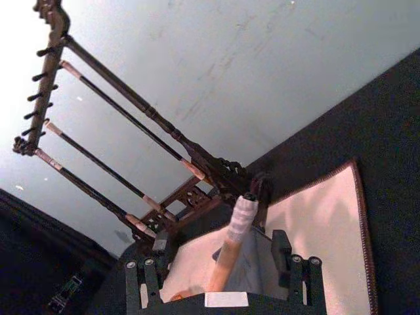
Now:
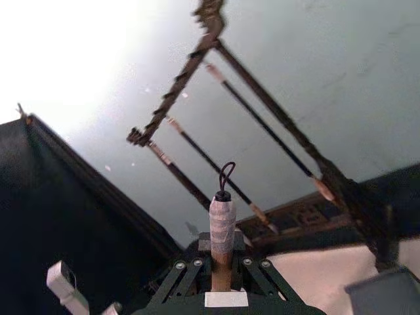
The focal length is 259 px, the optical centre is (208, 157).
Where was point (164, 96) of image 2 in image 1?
[29, 98]
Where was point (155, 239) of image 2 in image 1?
[85, 254]
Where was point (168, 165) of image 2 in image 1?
[59, 170]
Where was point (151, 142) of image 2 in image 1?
[37, 149]
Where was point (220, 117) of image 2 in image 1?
[119, 117]
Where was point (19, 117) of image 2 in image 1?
out of view
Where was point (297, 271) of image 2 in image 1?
[199, 253]
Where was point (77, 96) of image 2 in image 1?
out of view
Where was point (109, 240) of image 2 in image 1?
[31, 266]
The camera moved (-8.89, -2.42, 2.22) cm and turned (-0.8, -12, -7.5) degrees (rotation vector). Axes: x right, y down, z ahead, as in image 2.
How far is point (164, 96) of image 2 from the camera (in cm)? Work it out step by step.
Match in image 1: (29, 98)
Lens distortion: small
With the camera's turn undone = (29, 98) rotated by (0.8, 12, 7.5) degrees = (107, 83)
Parallax in x = 107 − 164 = -57 px
Pixels from centre = 107 − 208 = -101 px
Depth = (focal length × move right − pixels from centre × move ahead) ÷ parallax = (259 × (-8.89) − (-101) × 2.22) ÷ (-57) = (-2302.51 − (-224.22)) ÷ (-57) = -2078.29 ÷ (-57) = 36.5 cm
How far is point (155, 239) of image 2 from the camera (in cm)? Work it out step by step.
Match in image 1: (85, 254)
Lens distortion: small
With the camera's turn undone = (85, 254) rotated by (0.8, 12, 7.5) degrees = (136, 231)
Parallax in x = 136 − 155 = -19 px
Pixels from centre = 136 − 208 = -72 px
Depth = (focal length × move right − pixels from centre × move ahead) ÷ parallax = (259 × (-8.89) − (-72) × 2.22) ÷ (-19) = (-2302.51 − (-159.84)) ÷ (-19) = -2142.67 ÷ (-19) = 112.8 cm
